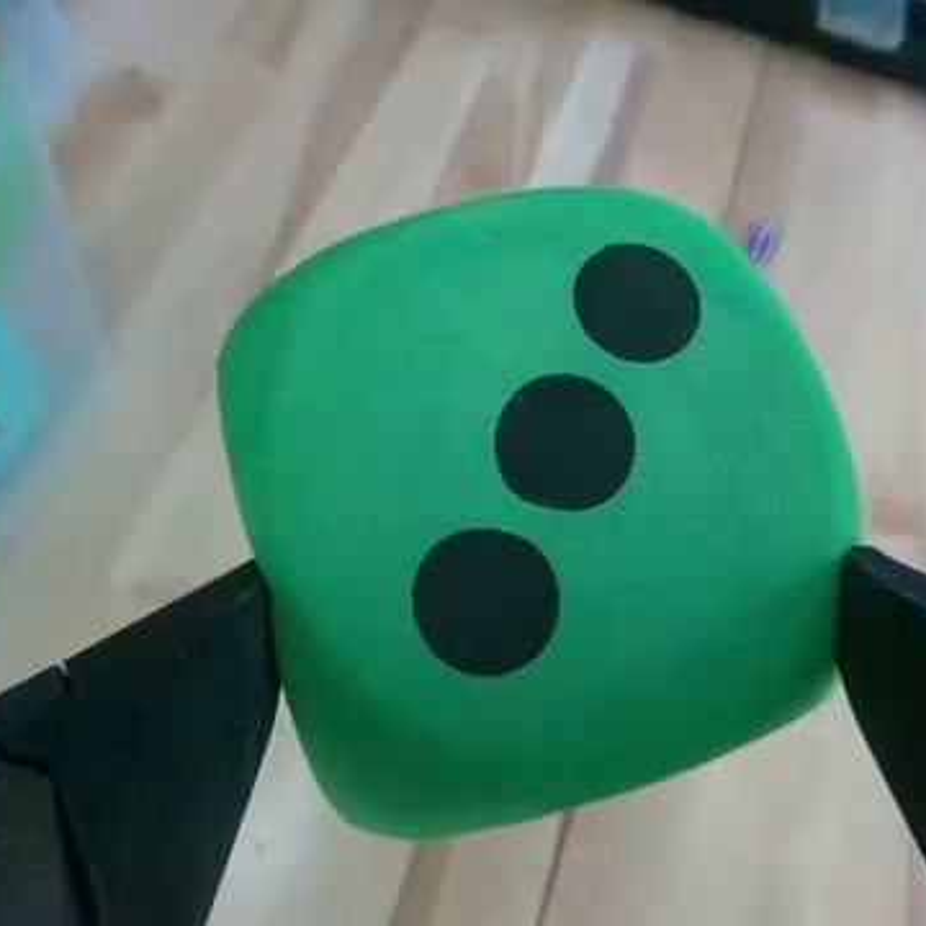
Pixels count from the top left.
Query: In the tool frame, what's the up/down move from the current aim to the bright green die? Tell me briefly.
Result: Moving 0.6 in up aligns it.
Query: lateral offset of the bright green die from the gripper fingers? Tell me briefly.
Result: About 0.2 in left.
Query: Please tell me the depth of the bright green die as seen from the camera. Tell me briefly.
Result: Around 4.0 in.
